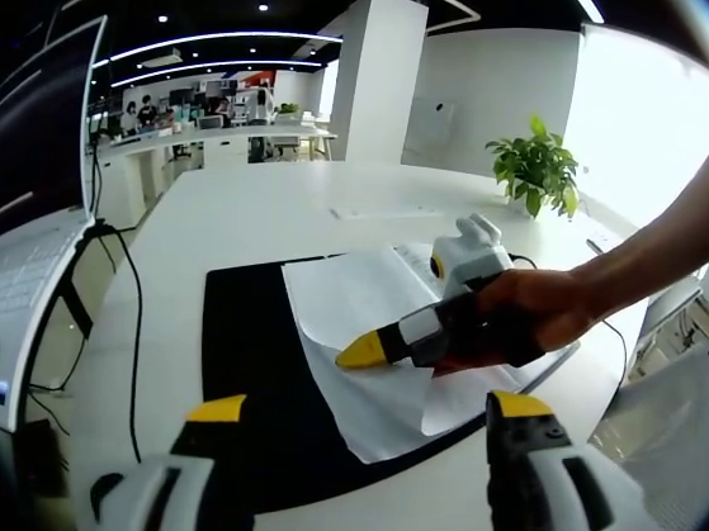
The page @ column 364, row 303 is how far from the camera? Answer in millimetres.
I'd estimate 331 millimetres.

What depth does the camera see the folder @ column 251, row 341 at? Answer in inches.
Roughly 10.3 inches from the viewpoint.

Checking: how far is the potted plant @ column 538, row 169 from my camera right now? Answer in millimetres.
About 702 millimetres.

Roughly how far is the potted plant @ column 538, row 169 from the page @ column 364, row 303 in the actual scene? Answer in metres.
Best guess: 0.799 metres.

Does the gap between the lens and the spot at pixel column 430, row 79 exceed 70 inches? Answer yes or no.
yes

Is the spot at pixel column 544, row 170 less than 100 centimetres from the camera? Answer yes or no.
yes

